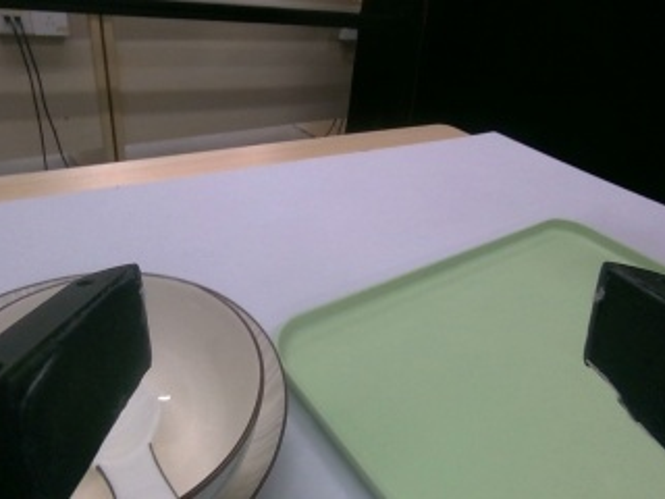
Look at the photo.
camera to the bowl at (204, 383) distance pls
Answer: 20.0 centimeters
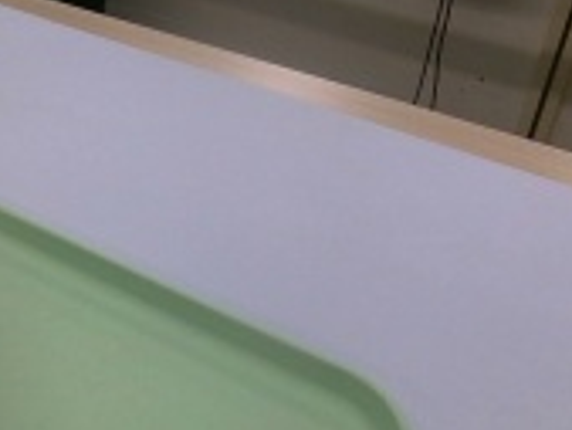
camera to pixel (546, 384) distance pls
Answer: 27.5 centimeters
